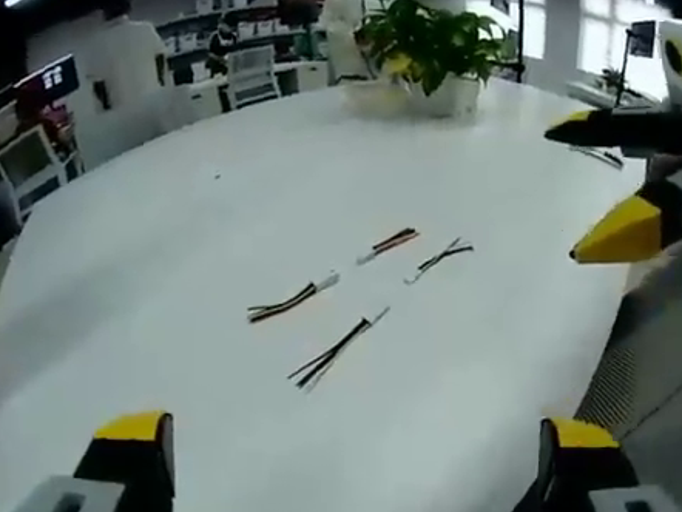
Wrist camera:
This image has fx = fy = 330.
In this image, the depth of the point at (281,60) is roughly 378.2 centimetres.
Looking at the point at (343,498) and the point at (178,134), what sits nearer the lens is the point at (343,498).
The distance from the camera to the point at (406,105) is 77.1 centimetres.
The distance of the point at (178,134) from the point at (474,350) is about 103.1 centimetres.
